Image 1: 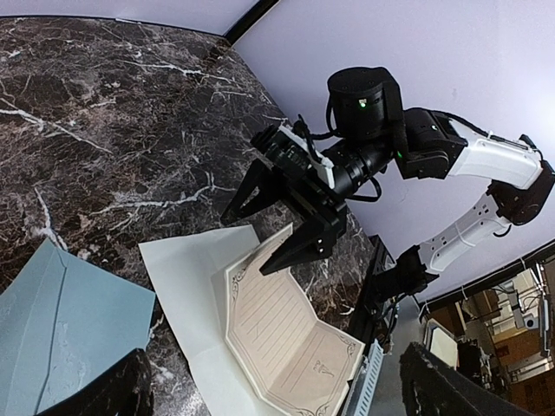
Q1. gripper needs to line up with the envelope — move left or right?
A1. left

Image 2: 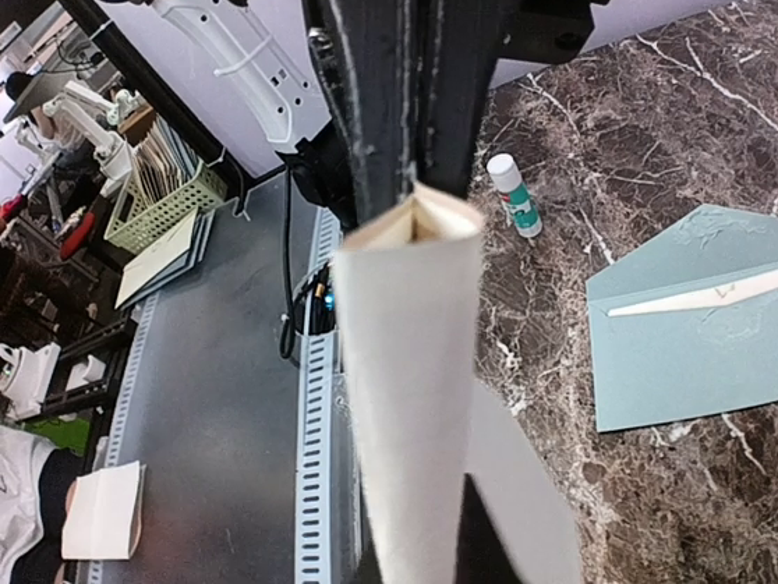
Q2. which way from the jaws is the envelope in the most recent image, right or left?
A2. right

